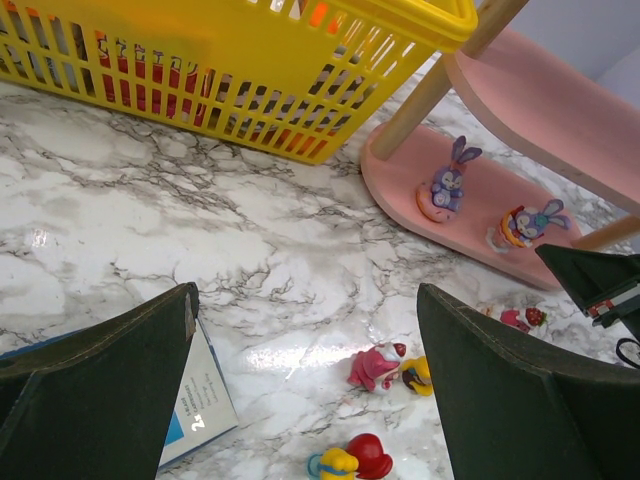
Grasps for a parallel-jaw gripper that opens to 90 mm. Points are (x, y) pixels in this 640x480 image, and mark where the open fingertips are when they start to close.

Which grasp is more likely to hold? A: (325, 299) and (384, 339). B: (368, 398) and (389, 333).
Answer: B

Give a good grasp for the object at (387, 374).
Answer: [[344, 371], [407, 356]]

